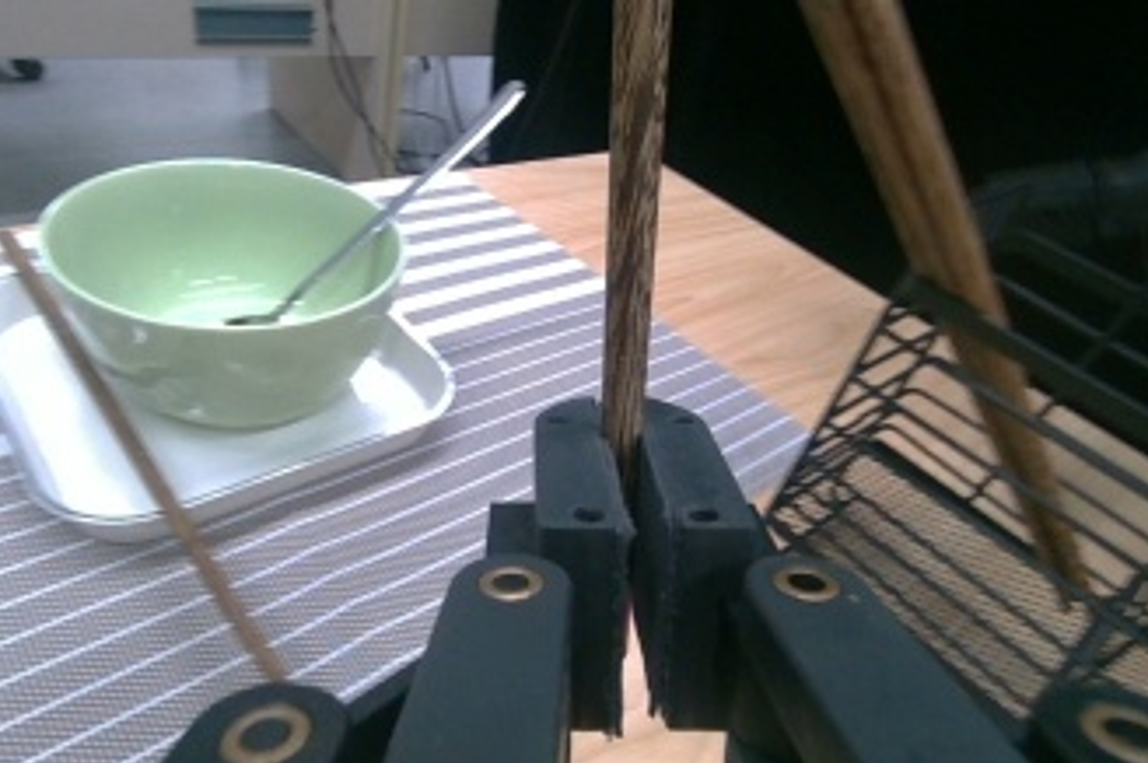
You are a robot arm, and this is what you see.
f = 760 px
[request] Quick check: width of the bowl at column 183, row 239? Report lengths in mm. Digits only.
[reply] 102
